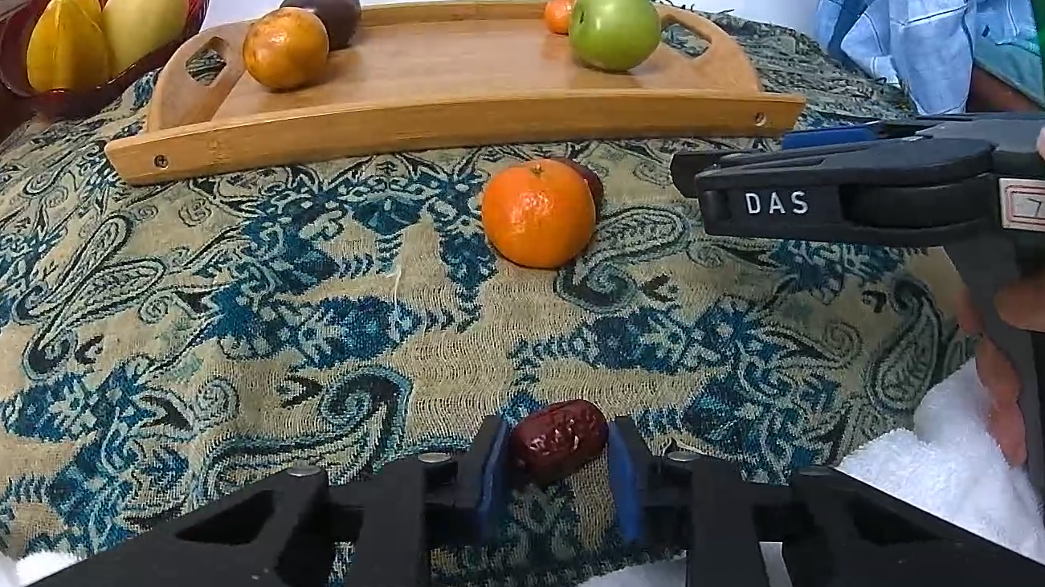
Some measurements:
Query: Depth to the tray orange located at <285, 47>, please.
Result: ~0.302 meters.
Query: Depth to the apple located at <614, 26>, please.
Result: ~0.342 meters.
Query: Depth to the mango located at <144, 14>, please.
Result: ~0.350 meters.
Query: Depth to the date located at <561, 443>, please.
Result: ~0.159 meters.
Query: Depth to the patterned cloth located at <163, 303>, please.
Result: ~0.192 meters.
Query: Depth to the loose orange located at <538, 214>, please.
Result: ~0.210 meters.
